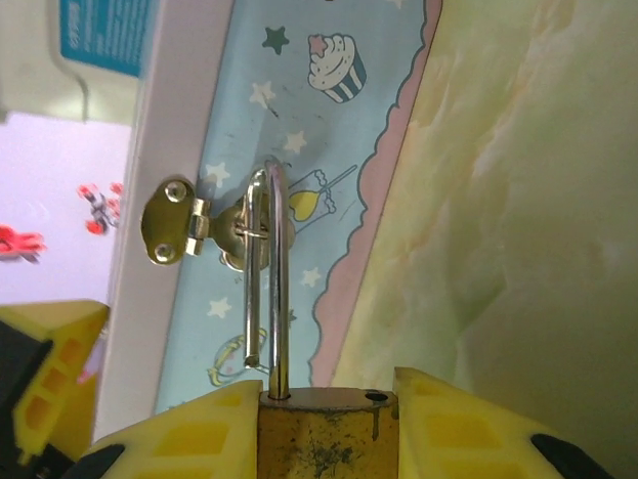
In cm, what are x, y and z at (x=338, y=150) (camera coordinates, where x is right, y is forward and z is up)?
(0.6, 12.1, 2.7)

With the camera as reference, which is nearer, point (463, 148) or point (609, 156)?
point (609, 156)

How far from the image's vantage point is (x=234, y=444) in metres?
0.064

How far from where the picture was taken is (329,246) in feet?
0.407

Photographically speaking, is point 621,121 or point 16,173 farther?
point 16,173

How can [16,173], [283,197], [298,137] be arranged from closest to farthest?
1. [283,197]
2. [298,137]
3. [16,173]

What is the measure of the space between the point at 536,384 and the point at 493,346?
0.012 metres

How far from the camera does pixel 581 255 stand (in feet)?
0.242

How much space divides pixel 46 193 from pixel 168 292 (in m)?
0.612

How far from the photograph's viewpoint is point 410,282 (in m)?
0.114

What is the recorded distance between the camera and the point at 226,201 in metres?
0.106

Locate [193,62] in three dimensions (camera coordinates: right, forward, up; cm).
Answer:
(-3.0, 9.4, 4.2)

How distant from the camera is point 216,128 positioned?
0.100 meters

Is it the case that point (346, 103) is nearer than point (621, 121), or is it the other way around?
point (621, 121)

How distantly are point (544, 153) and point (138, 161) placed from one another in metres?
0.092

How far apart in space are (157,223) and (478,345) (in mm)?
83

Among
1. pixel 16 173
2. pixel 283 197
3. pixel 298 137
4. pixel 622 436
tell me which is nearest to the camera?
pixel 622 436

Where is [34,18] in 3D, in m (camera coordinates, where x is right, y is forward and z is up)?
(-0.153, 0.213, 0.119)

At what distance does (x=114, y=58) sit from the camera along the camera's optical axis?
242 mm

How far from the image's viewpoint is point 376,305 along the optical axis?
5.00 inches

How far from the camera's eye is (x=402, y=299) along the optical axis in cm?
11.6

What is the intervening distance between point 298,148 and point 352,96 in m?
0.022

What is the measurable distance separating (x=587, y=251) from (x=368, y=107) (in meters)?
0.071
